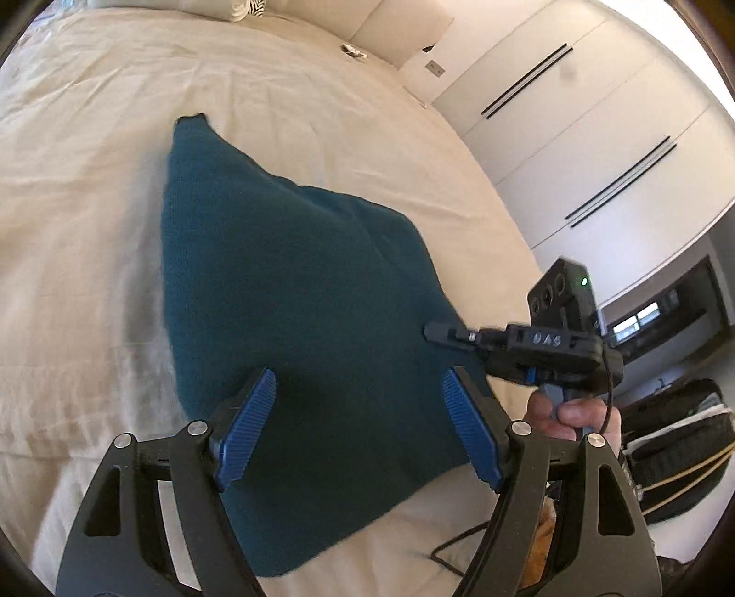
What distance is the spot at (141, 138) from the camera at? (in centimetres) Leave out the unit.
21.3
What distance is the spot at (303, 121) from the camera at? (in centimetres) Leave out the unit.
43.8
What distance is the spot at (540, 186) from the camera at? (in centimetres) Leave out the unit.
165.6
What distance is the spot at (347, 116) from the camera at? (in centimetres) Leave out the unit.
57.1
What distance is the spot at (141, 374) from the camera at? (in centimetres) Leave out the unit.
14.2
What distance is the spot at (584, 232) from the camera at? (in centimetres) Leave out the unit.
149.6
